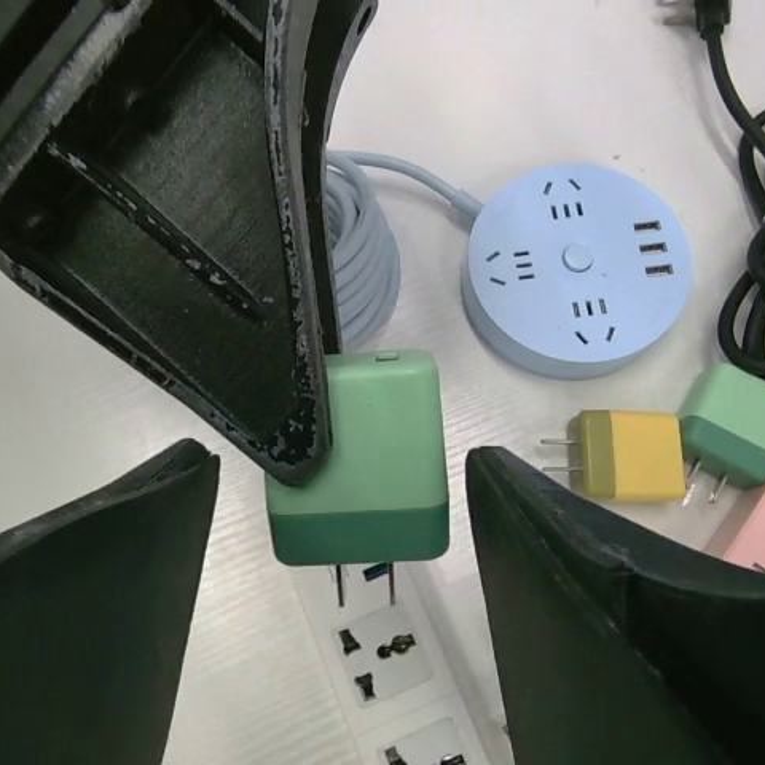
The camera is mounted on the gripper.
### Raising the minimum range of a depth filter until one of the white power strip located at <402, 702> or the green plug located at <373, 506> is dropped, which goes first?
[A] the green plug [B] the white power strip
A

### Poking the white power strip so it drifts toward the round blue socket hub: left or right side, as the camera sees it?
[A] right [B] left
B

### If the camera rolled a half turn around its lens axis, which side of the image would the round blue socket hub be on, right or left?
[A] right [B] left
B

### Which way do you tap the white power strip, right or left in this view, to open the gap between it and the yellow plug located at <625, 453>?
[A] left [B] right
A

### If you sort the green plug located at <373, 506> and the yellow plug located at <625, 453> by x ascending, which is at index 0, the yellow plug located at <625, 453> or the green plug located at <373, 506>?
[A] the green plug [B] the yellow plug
A

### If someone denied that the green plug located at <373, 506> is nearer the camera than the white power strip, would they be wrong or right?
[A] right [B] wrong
B

